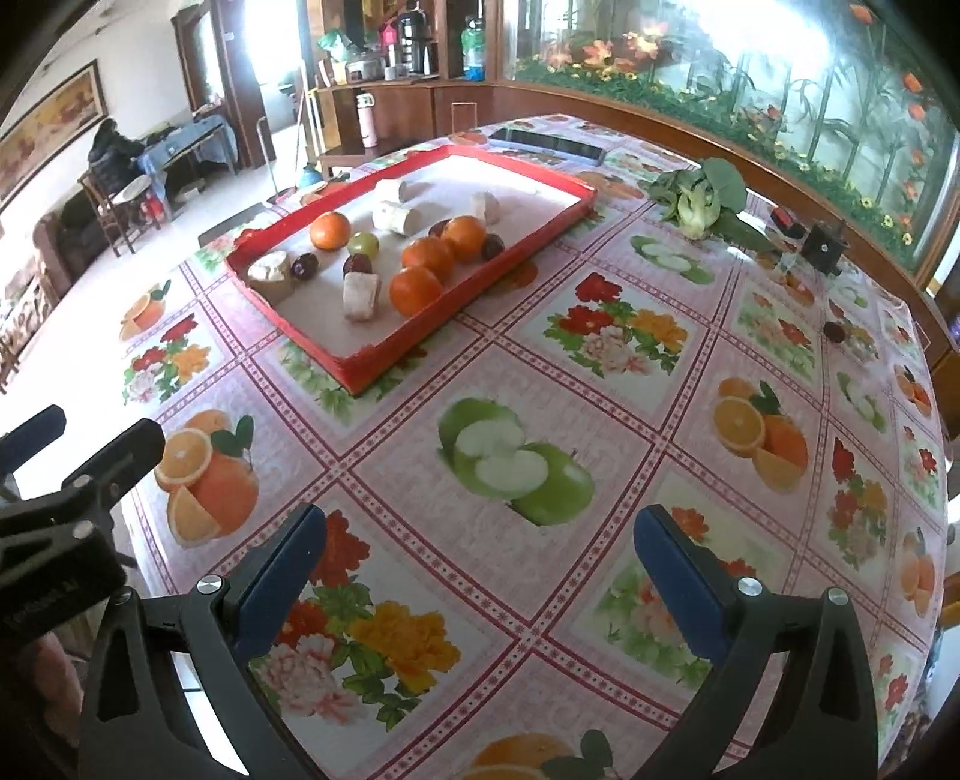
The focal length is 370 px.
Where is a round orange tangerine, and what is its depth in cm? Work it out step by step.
Pixel: (414, 288)
Edges: (392, 304), (433, 274)
Apparent size = sqrt((433 - 392)**2 + (304 - 274)**2) = 51 px
Physical size ~ 3.1 cm
Depth = focal length * physical size / apparent size = 370 * 3.1 / 51 = 22.5 cm
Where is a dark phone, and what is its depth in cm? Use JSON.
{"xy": [555, 144], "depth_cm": 43.0}
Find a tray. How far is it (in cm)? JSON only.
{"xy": [541, 201], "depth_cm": 33.1}
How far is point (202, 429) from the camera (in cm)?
18.0
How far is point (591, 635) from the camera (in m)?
0.13
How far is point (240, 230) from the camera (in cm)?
30.9
